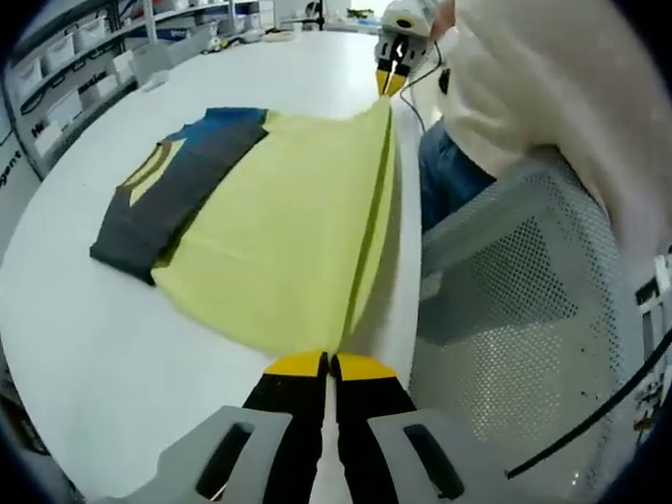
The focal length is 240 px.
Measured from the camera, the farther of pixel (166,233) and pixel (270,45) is pixel (270,45).
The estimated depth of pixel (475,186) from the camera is 22.2 centimeters.
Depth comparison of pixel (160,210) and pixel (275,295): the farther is pixel (160,210).
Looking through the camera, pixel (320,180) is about 28.9 centimeters away.
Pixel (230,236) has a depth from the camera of 23.7 centimeters.
